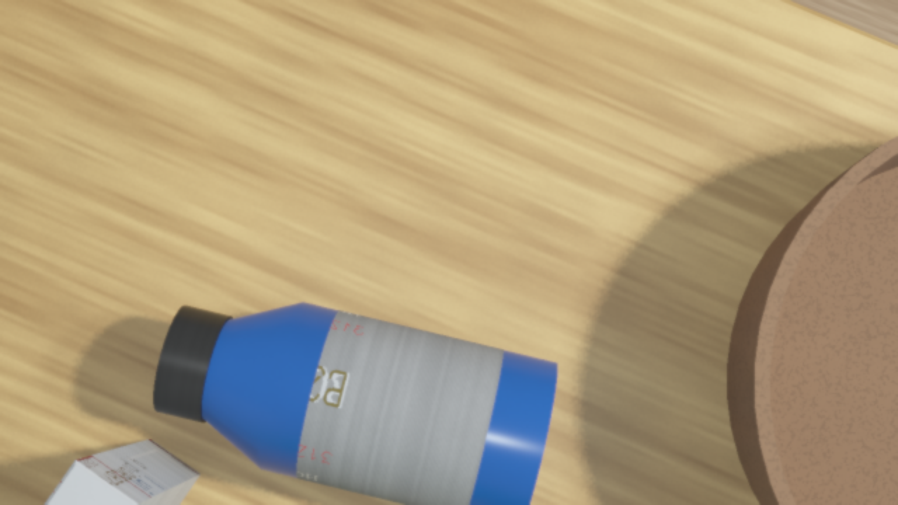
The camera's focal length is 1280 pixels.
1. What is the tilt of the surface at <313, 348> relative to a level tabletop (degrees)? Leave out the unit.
31
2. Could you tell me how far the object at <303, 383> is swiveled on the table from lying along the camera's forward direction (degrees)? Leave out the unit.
76
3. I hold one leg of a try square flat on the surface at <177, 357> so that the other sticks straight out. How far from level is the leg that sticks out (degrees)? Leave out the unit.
85
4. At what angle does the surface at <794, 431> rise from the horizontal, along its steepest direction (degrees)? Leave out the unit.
0
